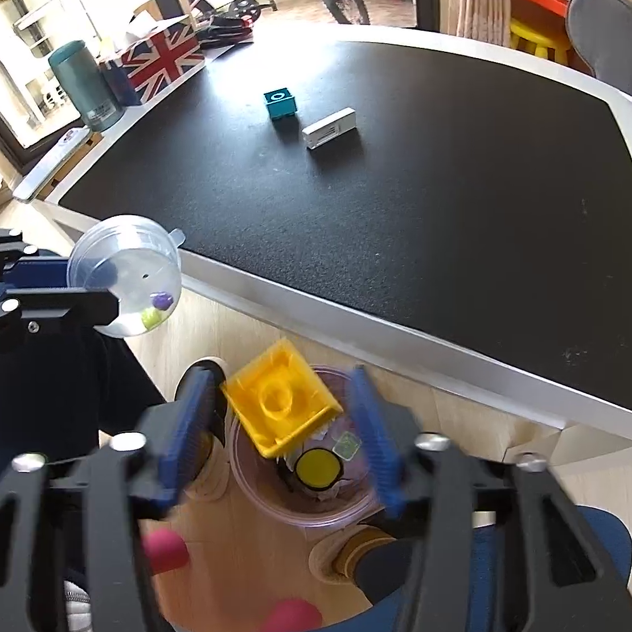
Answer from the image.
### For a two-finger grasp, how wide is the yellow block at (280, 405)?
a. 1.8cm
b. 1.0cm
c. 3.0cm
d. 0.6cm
c

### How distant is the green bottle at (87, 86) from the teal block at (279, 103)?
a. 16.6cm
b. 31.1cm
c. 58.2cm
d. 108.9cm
b

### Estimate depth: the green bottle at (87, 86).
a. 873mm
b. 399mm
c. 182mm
b

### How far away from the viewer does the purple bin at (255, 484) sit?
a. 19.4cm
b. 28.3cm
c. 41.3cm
c

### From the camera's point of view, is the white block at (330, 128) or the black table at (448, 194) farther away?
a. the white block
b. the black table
a

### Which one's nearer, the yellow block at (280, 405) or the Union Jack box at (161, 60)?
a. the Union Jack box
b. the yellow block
b

